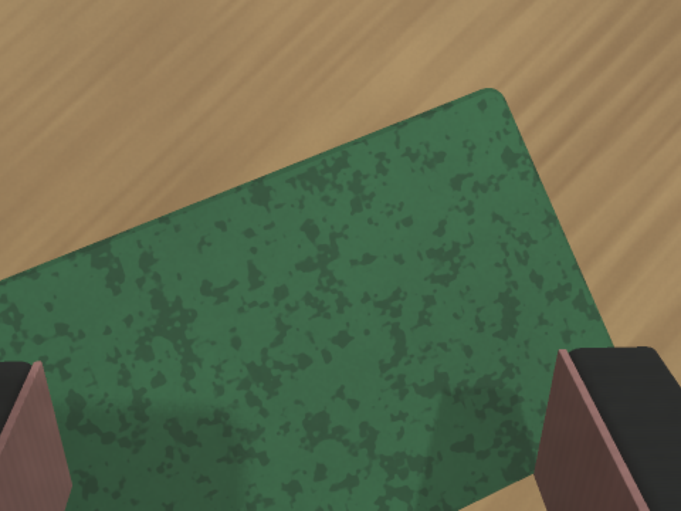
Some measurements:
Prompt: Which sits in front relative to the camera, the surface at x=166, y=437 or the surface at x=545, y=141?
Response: The surface at x=166, y=437

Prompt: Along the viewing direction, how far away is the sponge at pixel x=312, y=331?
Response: 11.9cm

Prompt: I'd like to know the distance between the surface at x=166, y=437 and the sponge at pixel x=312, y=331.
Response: 2.8cm

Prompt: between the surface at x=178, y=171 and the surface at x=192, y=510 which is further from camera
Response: The surface at x=178, y=171

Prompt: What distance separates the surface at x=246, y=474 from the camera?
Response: 11.5cm

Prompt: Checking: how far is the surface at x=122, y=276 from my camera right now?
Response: 11.4cm

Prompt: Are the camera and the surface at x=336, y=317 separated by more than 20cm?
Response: No

